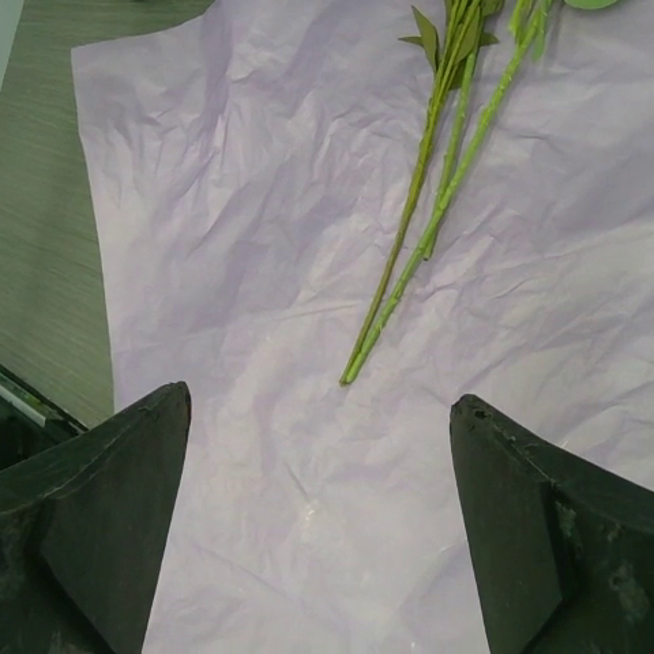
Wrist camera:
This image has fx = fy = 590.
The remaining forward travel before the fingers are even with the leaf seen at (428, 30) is 302 mm.
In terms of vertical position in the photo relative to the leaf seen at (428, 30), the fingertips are further down.
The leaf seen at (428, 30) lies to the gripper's right.
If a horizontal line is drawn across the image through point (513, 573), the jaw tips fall above it.
